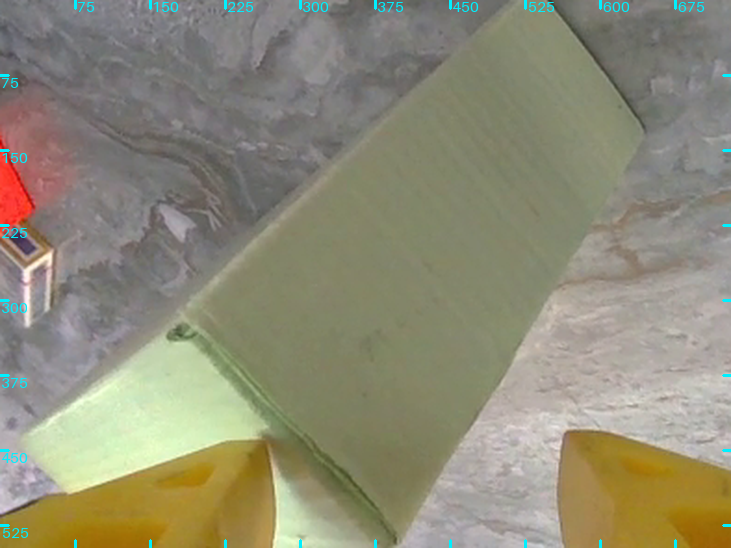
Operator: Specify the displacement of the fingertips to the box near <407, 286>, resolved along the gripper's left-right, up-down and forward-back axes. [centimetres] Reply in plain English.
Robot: 0.1 centimetres left, 1.6 centimetres up and 1.9 centimetres forward from the fingertips.
